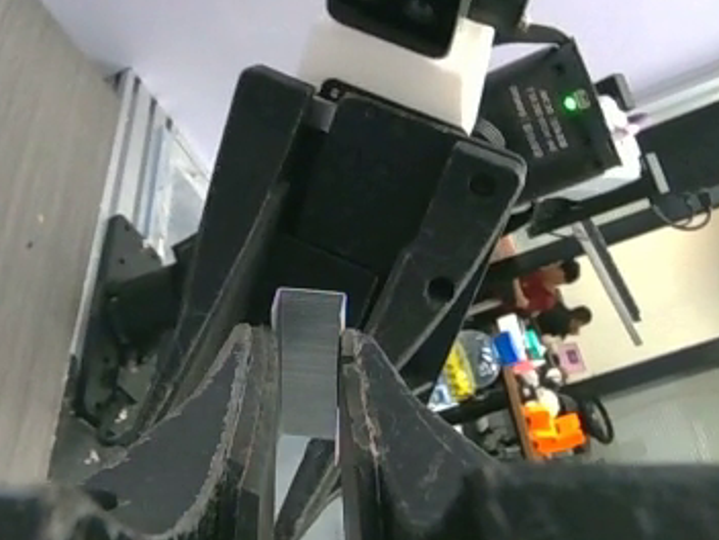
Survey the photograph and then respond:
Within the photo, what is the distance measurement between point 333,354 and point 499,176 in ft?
0.35

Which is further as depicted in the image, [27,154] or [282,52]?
[282,52]

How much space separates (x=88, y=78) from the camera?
2.349 ft

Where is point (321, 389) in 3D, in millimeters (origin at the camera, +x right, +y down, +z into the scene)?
(-7, 21, 143)

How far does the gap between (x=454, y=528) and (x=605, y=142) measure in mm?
292

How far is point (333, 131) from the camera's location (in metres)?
0.25

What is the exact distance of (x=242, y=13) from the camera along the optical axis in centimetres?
78.2

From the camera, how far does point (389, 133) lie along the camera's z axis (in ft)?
0.80

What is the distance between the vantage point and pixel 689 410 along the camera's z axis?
12.700ft

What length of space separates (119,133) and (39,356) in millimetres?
278

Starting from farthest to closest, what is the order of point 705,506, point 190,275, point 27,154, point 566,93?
point 27,154
point 566,93
point 190,275
point 705,506

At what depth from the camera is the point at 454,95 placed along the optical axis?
0.817 feet

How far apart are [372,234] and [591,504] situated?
0.22 m

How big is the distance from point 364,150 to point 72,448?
14.36 inches

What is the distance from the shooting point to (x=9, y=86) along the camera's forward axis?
23.22 inches

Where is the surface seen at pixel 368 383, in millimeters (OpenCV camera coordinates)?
(1, 15, 111)

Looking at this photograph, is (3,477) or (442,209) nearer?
(442,209)

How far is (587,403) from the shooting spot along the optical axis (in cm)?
373.2

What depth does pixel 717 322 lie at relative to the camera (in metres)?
3.96

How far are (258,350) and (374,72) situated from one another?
0.15 metres

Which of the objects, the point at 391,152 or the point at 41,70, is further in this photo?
the point at 41,70

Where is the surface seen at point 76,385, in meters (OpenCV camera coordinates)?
(-0.194, 0.079, 0.543)

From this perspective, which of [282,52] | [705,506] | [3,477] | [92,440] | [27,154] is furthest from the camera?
[282,52]
